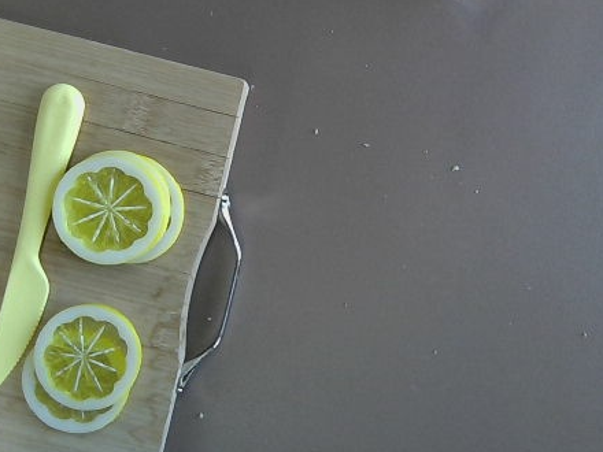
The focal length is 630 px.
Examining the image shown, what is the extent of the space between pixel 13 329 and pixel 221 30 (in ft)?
0.66

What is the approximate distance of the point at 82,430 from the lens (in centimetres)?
35.1

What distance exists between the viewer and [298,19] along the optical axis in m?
0.35

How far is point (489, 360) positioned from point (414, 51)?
182mm

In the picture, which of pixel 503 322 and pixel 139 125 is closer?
pixel 139 125

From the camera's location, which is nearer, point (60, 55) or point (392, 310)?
point (60, 55)

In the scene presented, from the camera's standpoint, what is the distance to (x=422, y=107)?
354mm

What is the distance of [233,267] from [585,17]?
24.0 centimetres

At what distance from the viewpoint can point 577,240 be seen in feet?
1.19

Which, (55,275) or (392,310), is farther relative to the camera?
(392,310)

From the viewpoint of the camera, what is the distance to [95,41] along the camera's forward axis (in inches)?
13.10

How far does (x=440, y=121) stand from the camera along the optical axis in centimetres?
35.4

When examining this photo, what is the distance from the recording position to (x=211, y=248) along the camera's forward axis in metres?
0.36

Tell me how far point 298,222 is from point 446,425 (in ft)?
0.48

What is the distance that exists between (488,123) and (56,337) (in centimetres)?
26.4

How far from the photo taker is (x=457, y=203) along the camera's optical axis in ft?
1.18

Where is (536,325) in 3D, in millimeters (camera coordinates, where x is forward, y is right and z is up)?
(368, 135, -57)

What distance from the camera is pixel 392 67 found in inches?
13.82

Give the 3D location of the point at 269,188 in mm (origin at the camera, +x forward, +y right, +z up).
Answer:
(358, -18, 21)

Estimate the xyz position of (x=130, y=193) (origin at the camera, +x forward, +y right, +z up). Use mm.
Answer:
(329, -89, 17)

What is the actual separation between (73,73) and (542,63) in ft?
0.84
